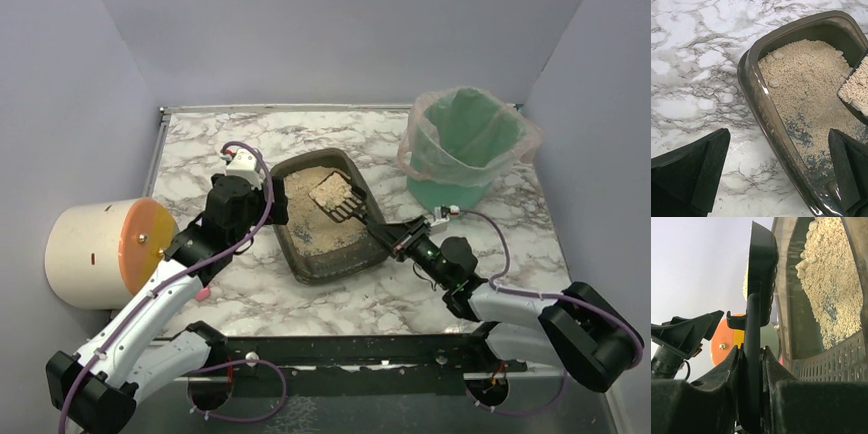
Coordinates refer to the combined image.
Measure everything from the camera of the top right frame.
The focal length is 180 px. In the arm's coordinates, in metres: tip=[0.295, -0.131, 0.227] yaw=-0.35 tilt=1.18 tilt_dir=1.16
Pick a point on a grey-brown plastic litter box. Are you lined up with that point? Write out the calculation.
Grey-brown plastic litter box: pixel (752, 92)
Going straight down, the gripper lands at: (767, 152)
Error right in the picture ≈ -0.030 m
Error up in the picture ≈ 0.089 m
Picture right, in the arm's axes = (cos(yaw), sin(yaw)) = (cos(-0.35), sin(-0.35)) = (0.939, -0.343)
Picture up, in the arm's axes = (-sin(yaw), cos(yaw)) = (0.343, 0.939)
Move = error right * picture right + error up * picture up = -0.030 * (0.939, -0.343) + 0.089 * (0.343, 0.939) = (0.002, 0.094) m
New position = tip + move = (0.295, -0.131) + (0.002, 0.094) = (0.297, -0.037) m
Distance to move = sqrt(0.002^2 + 0.094^2) = 0.094 m
Lined up (within 0.02 m)? 0.094 >= 0.02, so no
